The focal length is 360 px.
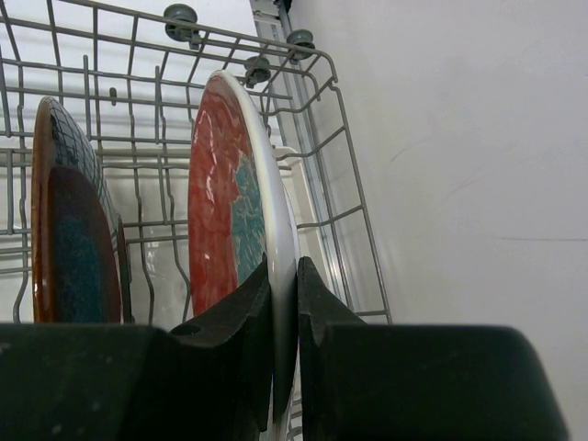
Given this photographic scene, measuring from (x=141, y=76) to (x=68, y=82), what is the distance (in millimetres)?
67

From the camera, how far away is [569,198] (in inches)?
11.13

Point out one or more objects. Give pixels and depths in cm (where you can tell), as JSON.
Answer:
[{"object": "red patterned plate", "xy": [221, 203], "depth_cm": 22.5}, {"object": "rack", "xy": [340, 120]}]

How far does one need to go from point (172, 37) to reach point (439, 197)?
0.310 m

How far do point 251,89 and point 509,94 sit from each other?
0.267 m

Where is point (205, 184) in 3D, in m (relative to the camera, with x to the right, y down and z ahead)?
(-0.065, -0.023, 0.241)

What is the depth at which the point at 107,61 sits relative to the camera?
36.8 centimetres

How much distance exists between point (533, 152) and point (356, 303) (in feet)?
0.808

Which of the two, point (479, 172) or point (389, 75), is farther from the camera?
point (389, 75)

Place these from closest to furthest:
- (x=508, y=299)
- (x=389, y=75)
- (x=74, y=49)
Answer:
1. (x=508, y=299)
2. (x=74, y=49)
3. (x=389, y=75)

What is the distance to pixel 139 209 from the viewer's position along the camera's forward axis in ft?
1.093

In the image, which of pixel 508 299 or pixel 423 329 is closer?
pixel 423 329

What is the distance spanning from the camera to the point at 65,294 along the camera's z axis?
4.72 inches

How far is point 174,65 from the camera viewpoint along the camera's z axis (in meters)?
0.395

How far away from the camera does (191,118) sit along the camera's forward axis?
382mm

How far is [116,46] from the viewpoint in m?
0.379

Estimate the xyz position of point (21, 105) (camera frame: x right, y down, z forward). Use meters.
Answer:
(-0.245, -0.099, 0.312)

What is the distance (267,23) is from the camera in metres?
0.566
